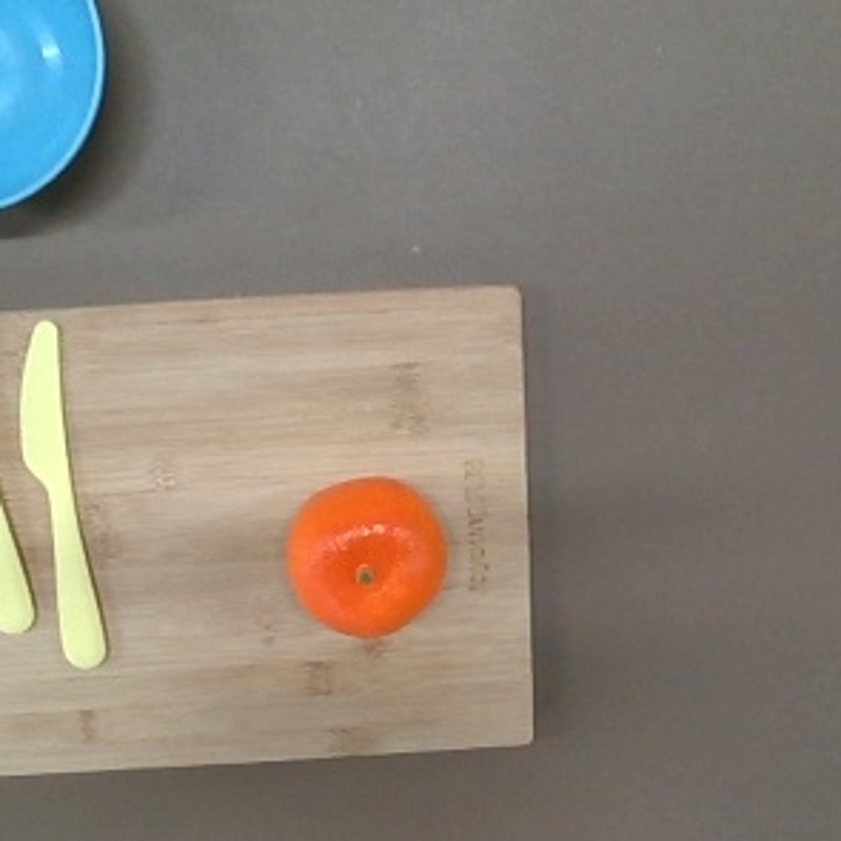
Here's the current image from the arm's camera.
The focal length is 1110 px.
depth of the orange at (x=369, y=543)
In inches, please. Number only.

19.6

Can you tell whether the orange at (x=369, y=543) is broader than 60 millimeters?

yes

